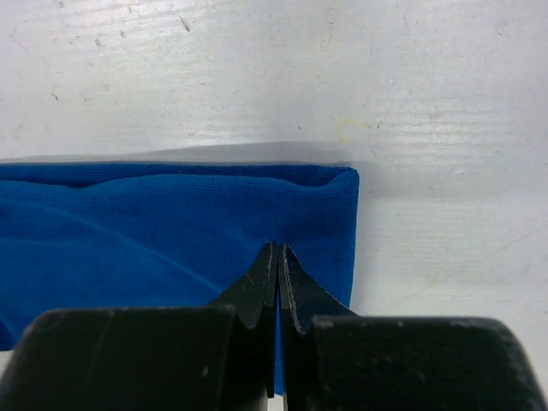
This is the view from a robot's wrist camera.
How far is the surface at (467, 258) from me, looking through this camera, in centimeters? 18.0 centimeters or so.
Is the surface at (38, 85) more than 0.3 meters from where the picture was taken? No.
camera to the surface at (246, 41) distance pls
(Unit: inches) Estimated at 5.6 inches.
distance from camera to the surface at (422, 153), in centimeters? 15.4 centimeters, roughly.
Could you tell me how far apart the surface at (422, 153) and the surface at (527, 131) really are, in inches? Best guess: 1.7 inches.
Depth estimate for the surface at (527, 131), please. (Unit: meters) Estimated at 0.142 meters.
